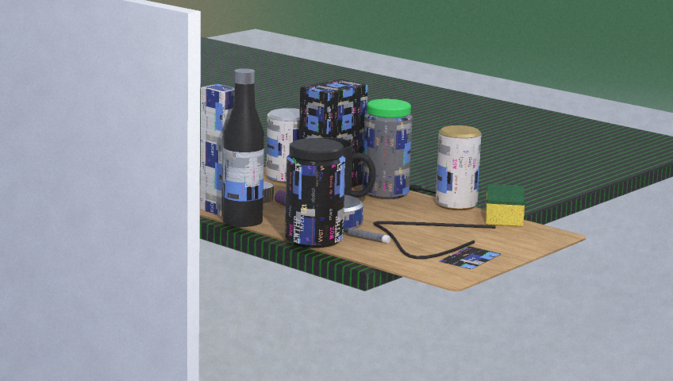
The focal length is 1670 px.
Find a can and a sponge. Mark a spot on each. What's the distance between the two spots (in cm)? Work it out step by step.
Can: pixel (458, 167), depth ~ 256.9 cm
Sponge: pixel (505, 205), depth ~ 251.3 cm
Gap across the image ~ 8.8 cm
Depth gap = 256.9 - 251.3 = 5.6 cm
Total distance = sqrt(gap across the image**2 + depth gap**2) = sqrt(8.8**2 + 5.6**2) = 10.4 cm
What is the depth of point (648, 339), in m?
4.679
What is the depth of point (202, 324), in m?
4.694
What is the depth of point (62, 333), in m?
2.206
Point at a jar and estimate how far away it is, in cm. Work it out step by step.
Position in the image: (315, 193)
Opposite edges: (314, 247), (316, 138)
Size in the image = sqrt((316 - 314)**2 + (247 - 138)**2) = 109 px
True size ~ 15.7 cm
Depth = focal length * true size / size in the image = 1670 * 15.7 / 109 = 240.5 cm
